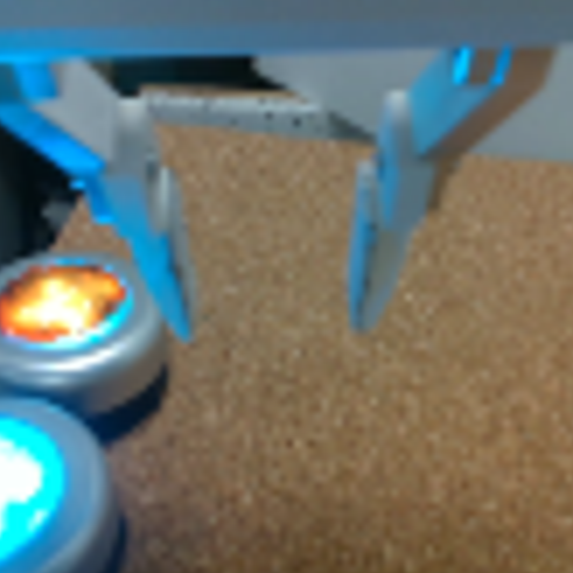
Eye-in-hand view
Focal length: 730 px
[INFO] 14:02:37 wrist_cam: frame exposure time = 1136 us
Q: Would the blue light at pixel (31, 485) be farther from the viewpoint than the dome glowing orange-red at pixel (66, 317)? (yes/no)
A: No
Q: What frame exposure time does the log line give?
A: The log line gives a frame exposure time of 1136 us.
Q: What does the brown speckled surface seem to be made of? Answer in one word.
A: Cork
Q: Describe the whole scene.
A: A two-fingered gripper reaches down over a brown, speckled surface. On the left are two round silver lights, one glowing orange and the other glowing blue-white. A pale grey surface is visible in the background.
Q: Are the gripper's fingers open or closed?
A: The gripper's fingers are open, with a gap between them.
